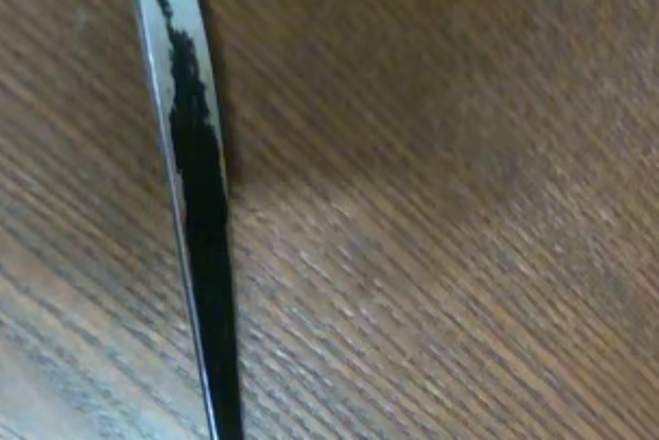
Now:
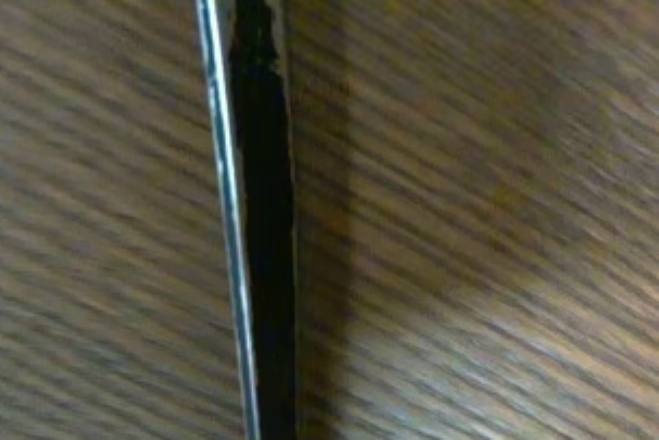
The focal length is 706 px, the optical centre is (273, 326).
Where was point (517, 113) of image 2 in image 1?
[486, 183]
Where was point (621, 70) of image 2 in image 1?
[552, 171]
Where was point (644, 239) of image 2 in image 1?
[549, 280]
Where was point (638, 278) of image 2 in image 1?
[542, 304]
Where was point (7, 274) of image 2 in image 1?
[147, 215]
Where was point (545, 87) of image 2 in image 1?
[506, 171]
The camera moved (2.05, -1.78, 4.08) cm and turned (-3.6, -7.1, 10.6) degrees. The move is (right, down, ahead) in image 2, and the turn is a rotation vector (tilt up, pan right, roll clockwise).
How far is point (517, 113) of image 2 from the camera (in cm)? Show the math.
Match in image 1: (486, 183)
Lens distortion: small
Without the rotation = (486, 183) rotated by (3.6, 7.1, -10.6) degrees = (553, 81)
Shift in x = 553 - 517 = 36 px
Pixels from centre = 553 - 273 = 280 px
Depth = (focal length * move right - pixels from centre * move ahead) / shift = (706 * 2.05 - 280 * 4.08) / 36 = (1447.3 - 1142.4) / 36 = 304.9 / 36 = 8.5 cm
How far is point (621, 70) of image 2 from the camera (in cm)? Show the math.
Match in image 1: (552, 171)
Lens distortion: small
Without the rotation = (552, 171) rotated by (3.6, 7.1, -10.6) degrees = (624, 52)
Shift in y = 52 - 70 = -18 px
Pixels from centre = 52 - 326 = -274 px
Depth = (focal length * move down - pixels from centre * move ahead) / shift = (706 * (-1.78) - (-274) * 4.08) / (-18) = (-1256.68 - (-1117.92)) / (-18) = -138.76 / (-18) = 7.7 cm
